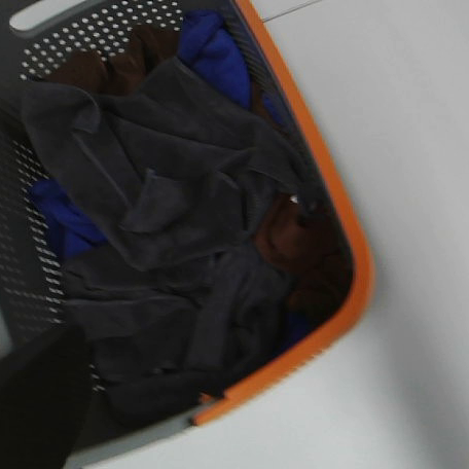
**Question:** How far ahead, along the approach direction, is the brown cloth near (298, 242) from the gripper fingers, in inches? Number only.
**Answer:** 10.5

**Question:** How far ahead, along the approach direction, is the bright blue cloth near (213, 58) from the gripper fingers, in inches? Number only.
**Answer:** 16.0

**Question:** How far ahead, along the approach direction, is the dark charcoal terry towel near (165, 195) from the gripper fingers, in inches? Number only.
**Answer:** 11.7

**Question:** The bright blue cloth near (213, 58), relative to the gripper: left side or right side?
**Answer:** left

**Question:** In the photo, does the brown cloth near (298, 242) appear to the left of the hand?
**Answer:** No

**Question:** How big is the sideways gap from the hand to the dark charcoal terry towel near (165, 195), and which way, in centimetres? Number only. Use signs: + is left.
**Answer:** 9.6

